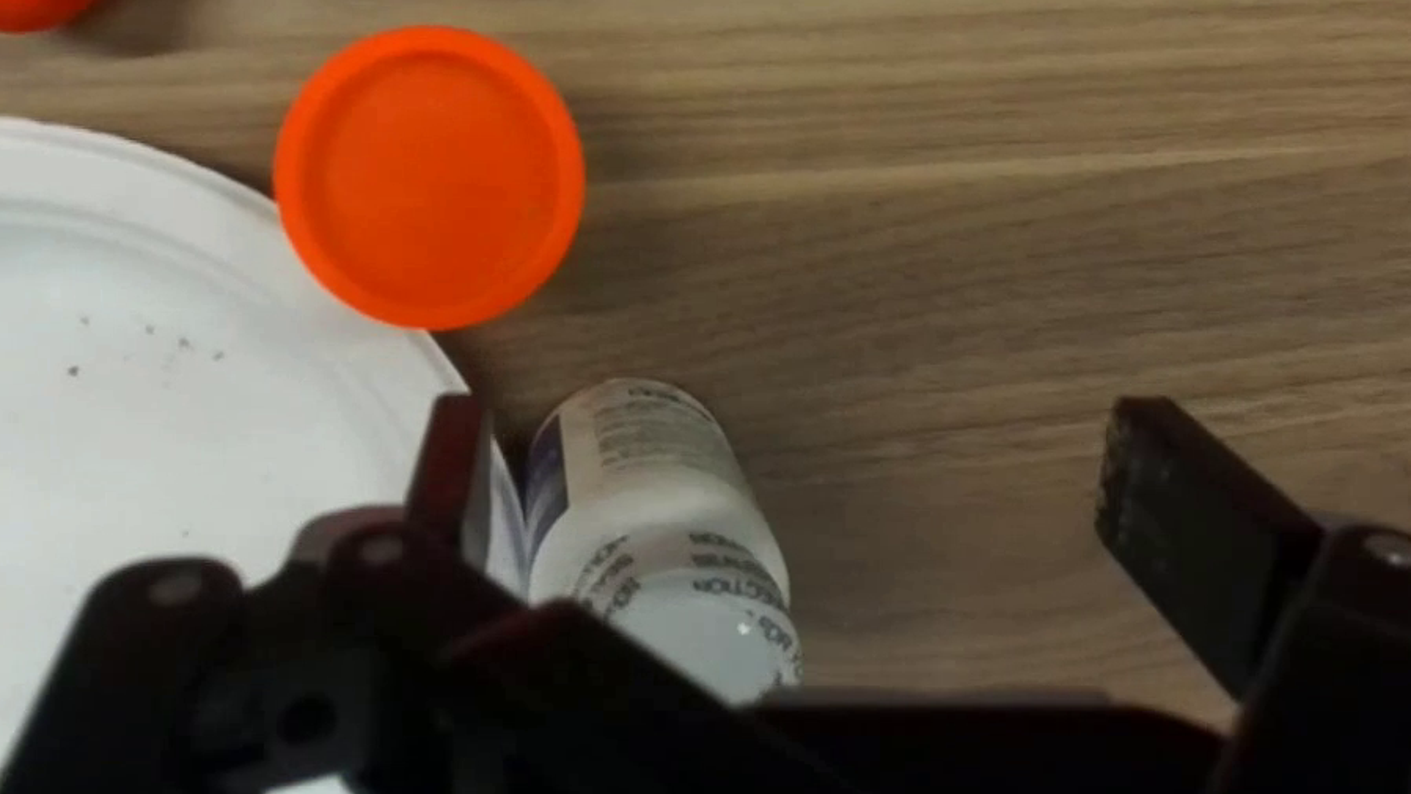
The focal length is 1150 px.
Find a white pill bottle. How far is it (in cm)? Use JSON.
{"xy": [659, 521], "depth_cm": 19.0}
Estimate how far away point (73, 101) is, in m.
0.237
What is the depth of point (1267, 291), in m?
0.262
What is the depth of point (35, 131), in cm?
21.9
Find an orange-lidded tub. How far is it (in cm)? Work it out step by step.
Pixel: (428, 175)
Endpoints: (322, 68), (539, 286)
Span in pixels = sqrt((539 - 322)^2 + (286 - 68)^2) = 308 px
Physical span ≈ 5.0 cm
Depth = focal length * physical span / span in pixels = 1150 * 5.0 / 308 = 18.7 cm
